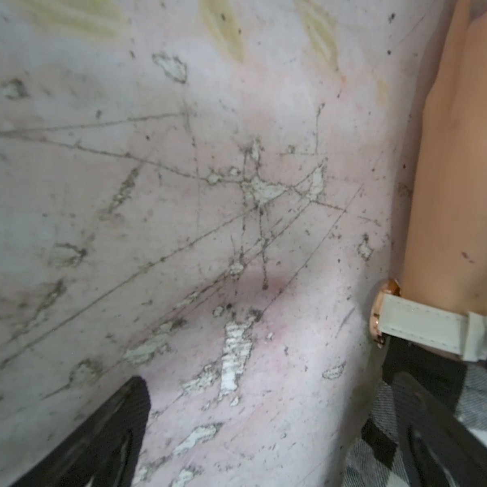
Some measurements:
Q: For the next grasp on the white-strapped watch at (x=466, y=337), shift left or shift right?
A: right
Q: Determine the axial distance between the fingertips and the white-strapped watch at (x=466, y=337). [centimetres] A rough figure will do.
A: roughly 2 cm
